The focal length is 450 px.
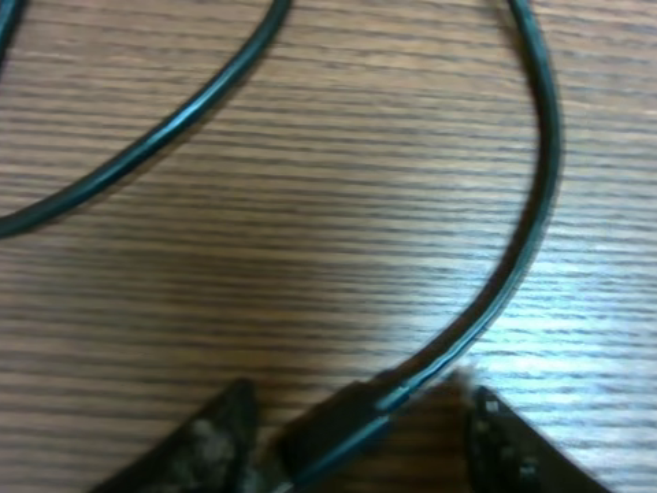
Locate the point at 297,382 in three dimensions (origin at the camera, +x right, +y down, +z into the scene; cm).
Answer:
(-0.7, 3.2, 10.6)

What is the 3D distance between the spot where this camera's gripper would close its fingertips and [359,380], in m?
0.010

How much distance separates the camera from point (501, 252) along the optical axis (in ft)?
0.349

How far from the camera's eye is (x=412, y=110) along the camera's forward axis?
0.115m

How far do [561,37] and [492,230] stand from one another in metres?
0.058

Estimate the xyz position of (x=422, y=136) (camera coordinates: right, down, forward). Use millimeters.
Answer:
(24, -29, 114)

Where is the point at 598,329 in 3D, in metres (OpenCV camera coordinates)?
(0.065, 0.020, 0.101)

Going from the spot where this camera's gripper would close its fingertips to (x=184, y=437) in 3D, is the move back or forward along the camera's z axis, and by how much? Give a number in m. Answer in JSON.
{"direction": "back", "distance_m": 0.025}

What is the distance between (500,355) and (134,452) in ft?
0.292

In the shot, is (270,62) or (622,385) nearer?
(622,385)

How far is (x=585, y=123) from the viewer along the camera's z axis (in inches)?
4.34

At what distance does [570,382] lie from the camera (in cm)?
10.0

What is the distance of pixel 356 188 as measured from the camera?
4.44 inches

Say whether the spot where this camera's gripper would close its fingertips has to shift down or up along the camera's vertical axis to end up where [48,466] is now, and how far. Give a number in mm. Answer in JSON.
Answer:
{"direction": "down", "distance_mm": 17}

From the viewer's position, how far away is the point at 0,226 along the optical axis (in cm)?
11.7

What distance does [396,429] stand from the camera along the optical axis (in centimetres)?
10.2

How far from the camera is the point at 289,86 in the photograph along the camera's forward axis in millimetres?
119

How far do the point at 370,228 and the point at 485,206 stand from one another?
2.9 cm

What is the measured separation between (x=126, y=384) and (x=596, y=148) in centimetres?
13.1

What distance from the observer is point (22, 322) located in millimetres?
115

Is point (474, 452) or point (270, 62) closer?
point (474, 452)

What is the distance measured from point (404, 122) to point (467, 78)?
0.021 m

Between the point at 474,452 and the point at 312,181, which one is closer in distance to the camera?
the point at 474,452

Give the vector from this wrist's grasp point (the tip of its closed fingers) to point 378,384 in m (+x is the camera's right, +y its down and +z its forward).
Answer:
(0.005, -0.001, 0.009)

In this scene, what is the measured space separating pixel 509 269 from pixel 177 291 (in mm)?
82
